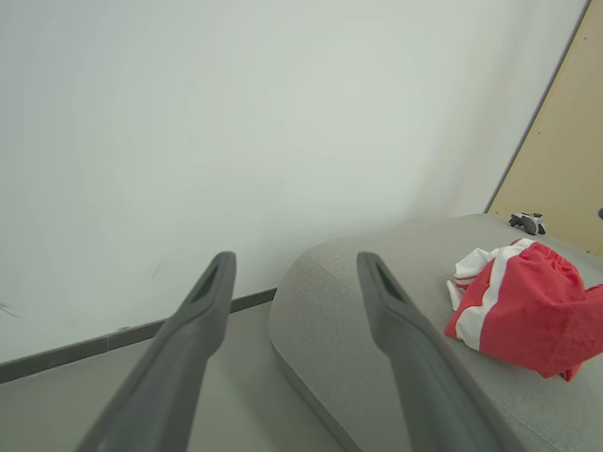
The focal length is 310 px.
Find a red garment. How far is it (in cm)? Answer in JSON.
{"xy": [552, 322], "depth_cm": 35.7}
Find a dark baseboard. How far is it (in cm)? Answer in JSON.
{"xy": [5, 375], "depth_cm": 56.9}
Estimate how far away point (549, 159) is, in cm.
161.4
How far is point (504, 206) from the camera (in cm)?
178.3
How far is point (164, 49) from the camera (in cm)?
51.8
